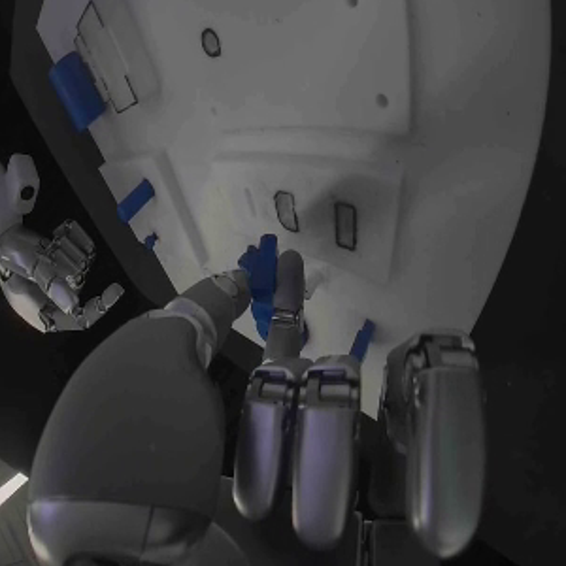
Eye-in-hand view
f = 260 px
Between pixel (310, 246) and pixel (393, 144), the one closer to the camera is pixel (393, 144).
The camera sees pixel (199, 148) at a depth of 167 millimeters.
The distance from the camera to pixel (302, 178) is 129 millimeters.
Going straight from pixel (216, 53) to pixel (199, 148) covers 69 millimeters.
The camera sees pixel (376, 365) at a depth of 192 millimeters.
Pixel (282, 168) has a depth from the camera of 132 millimeters.
